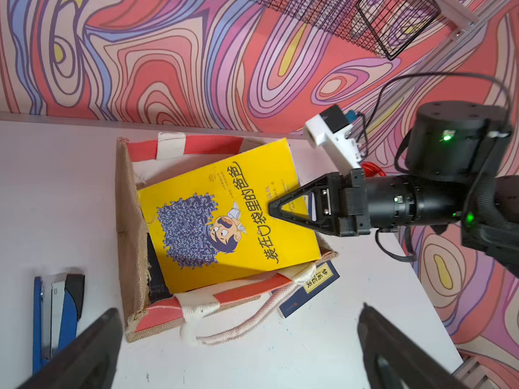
- Estimate the left/right move needed to align the gripper with the yellow book located at <227, 218>. Tell me briefly.
- Approximately 1.3 cm left.
- How far would the fingers have to move in a straight line to touch the navy book located at <157, 272>? Tell me briefly.
- About 28.3 cm.
